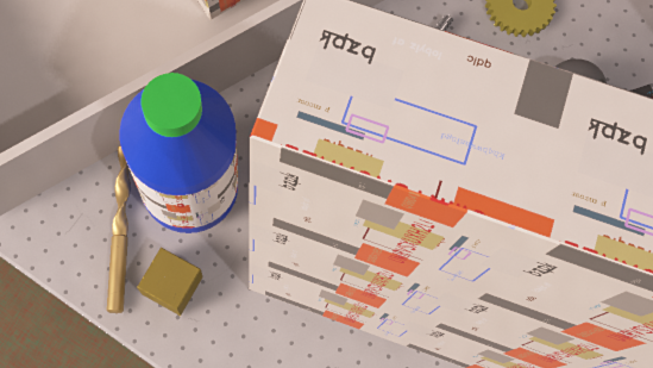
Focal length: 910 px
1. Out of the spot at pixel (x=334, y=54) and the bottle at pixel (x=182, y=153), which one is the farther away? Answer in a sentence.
The bottle at pixel (x=182, y=153) is the more distant one.
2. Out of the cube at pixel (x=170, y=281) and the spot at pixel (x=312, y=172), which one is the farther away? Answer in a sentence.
The cube at pixel (x=170, y=281) is the more distant one.
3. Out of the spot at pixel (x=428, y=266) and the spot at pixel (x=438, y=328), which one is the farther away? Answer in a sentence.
The spot at pixel (x=438, y=328) is the more distant one.
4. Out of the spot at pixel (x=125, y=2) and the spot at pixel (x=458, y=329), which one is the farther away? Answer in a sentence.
The spot at pixel (x=125, y=2) is the more distant one.
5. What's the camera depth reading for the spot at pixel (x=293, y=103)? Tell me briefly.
Close to 30.1 cm.
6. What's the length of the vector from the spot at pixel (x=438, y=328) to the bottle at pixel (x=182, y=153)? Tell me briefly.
Roughly 16.3 cm in a straight line.
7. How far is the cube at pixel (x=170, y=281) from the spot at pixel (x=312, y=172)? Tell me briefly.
Around 26.5 cm.
